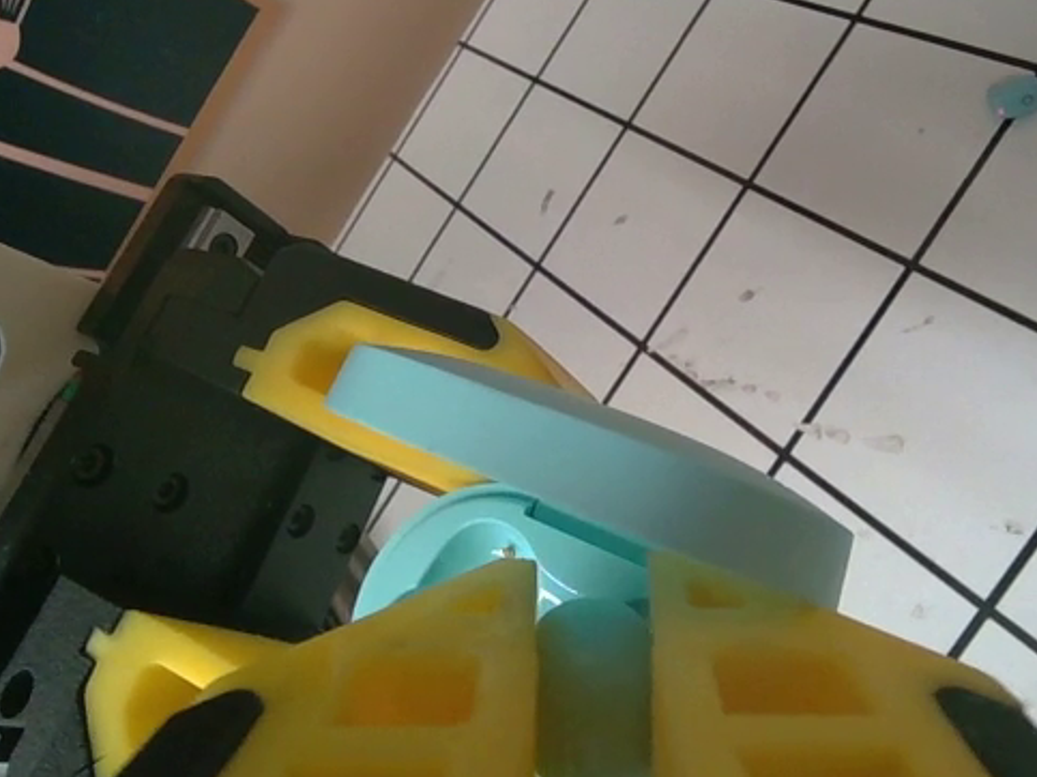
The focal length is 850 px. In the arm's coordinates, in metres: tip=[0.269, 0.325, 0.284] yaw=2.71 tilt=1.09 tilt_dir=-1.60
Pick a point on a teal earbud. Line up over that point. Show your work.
Teal earbud: pixel (593, 702)
Going straight down, the gripper lands at: (596, 603)
Gap right in the image ≈ 0.008 m
Gap up in the image ≈ -0.011 m
Image right, in the arm's axes = (cos(yaw), sin(yaw)) = (cos(2.71), sin(2.71)) = (-0.908, 0.418)
Image up, in the arm's axes = (-sin(yaw), cos(yaw)) = (-0.418, -0.908)
Move = gap right * image right + gap up * image up = 0.008 * (-0.908, 0.418) + (-0.011) * (-0.418, -0.908) = (-0.003, 0.013) m
New position = tip + move = (0.269, 0.325) + (-0.003, 0.013) = (0.266, 0.338) m
Length of the move = sqrt((-0.003)^2 + 0.013^2) = 0.013 m
Lined up to begin with (within 0.02 m)? 0.013 < 0.02, so yes
